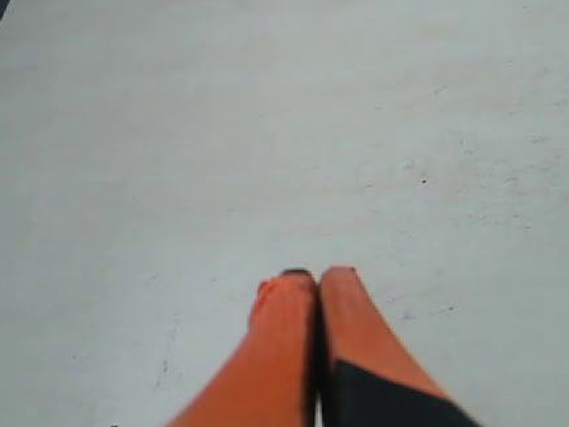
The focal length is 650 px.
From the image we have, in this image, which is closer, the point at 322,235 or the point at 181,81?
the point at 322,235

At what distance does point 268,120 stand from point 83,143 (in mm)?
154

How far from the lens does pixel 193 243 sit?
452mm

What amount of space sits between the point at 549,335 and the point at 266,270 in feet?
0.568

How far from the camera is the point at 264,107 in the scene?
1.628ft

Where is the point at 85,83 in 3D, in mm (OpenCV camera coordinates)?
(-172, -112, 562)

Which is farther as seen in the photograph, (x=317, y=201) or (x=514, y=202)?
(x=317, y=201)

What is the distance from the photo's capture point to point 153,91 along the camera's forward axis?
0.536m

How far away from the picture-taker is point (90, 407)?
413mm

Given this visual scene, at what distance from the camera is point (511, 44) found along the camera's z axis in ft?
1.524

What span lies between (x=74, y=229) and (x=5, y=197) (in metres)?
0.075

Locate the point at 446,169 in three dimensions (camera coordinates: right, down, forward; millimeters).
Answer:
(108, -29, 428)

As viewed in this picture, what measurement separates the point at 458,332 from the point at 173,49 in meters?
0.338

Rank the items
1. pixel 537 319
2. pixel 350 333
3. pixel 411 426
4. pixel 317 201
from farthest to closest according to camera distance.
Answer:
pixel 317 201 > pixel 537 319 > pixel 350 333 > pixel 411 426

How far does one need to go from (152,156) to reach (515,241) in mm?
270

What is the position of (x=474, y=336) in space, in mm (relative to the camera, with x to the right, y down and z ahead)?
(107, 69, 372)

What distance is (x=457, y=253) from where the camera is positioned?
398 millimetres

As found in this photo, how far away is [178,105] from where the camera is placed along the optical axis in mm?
521

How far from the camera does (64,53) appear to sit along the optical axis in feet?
1.935

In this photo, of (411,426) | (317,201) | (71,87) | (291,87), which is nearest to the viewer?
(411,426)

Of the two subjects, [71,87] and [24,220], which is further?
[71,87]

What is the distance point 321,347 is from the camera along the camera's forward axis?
10.3cm

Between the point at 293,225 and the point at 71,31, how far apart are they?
0.318 m
